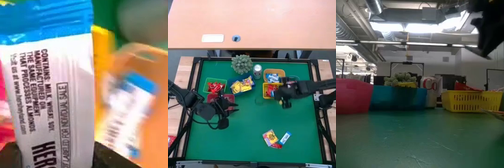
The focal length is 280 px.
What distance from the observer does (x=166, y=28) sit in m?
0.294

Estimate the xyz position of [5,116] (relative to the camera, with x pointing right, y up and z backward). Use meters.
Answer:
(-0.054, -0.022, -0.186)

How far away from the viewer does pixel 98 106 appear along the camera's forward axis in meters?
0.251

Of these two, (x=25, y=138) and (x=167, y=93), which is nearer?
(x=25, y=138)

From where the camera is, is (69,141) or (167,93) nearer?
(69,141)

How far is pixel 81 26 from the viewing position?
86 millimetres

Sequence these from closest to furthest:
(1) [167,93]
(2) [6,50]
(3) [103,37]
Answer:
1. (2) [6,50]
2. (3) [103,37]
3. (1) [167,93]

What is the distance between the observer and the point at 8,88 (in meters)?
0.086

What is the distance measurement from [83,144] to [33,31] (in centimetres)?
4.0

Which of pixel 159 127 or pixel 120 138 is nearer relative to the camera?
pixel 120 138

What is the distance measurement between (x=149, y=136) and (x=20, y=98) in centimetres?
27.4

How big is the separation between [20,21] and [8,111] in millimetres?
115

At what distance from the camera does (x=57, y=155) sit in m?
0.095

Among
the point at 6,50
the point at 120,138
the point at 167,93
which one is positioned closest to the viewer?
the point at 6,50

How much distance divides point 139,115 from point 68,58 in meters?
0.218

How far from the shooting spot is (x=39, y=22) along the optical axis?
0.083 meters

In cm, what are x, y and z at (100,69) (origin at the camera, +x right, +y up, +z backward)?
(1.3, 1.2, -25.5)

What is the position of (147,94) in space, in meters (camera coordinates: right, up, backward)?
(0.061, -0.012, -0.299)

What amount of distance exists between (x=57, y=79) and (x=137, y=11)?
24.7 cm

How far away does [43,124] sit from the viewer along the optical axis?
0.091m

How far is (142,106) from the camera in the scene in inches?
11.52

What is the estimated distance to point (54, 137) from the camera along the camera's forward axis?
9.2cm
